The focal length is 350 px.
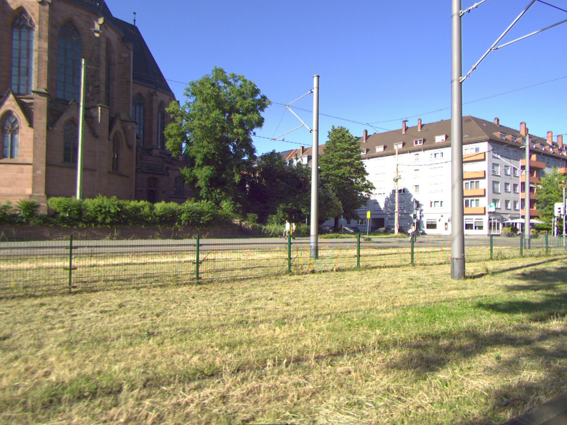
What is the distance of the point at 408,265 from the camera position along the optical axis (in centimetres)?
1175

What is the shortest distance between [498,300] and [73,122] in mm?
34404

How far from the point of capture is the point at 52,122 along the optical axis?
2927cm

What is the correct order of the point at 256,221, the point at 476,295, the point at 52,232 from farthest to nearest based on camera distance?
the point at 256,221 > the point at 52,232 > the point at 476,295

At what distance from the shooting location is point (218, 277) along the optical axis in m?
8.79

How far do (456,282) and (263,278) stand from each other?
4871 millimetres

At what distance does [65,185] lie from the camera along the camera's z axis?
29860 millimetres

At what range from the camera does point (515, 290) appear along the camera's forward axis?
8035mm

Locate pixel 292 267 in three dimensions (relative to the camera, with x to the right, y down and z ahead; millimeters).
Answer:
(257, 1629, 10810)

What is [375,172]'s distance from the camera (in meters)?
72.7

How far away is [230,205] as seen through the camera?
36.8 metres

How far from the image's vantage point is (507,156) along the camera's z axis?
63076mm

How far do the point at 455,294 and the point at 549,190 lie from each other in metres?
55.6

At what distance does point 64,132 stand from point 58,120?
43.2 inches

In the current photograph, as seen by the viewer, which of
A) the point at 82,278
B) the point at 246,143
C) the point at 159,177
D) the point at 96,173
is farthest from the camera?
the point at 159,177

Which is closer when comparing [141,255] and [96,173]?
[141,255]

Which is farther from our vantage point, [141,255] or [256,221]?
[256,221]

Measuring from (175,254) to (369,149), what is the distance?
65.7m

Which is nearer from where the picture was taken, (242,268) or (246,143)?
(242,268)

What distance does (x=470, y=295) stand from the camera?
739 centimetres

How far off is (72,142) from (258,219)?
21403 millimetres

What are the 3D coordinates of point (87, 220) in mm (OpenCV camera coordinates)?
(-14687, 601, 25608)

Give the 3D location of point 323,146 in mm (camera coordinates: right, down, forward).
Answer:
(6277, -10097, 55857)
